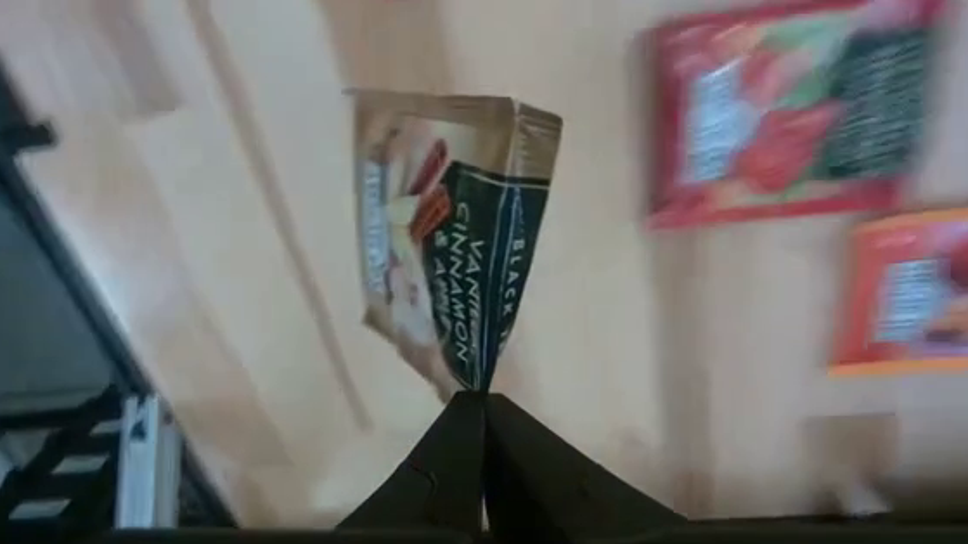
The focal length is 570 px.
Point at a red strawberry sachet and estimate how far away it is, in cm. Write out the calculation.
Location: (792, 78)
Edges: (658, 113), (922, 113)
Apparent span = 922 - 658 = 264 px
True span: about 7.5 cm
Distance = focal length * true span / apparent span = 570 * 7.5 / 264 = 16.2 cm
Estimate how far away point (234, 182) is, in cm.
21.4
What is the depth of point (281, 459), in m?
0.290
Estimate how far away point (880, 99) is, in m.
0.164
